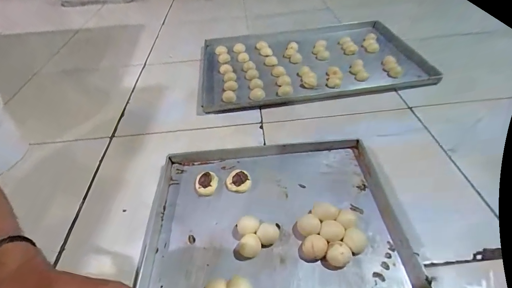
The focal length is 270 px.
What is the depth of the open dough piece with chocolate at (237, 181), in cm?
56.9
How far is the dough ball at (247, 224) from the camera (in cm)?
49.5
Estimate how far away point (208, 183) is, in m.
0.56
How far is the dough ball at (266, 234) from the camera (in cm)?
48.5
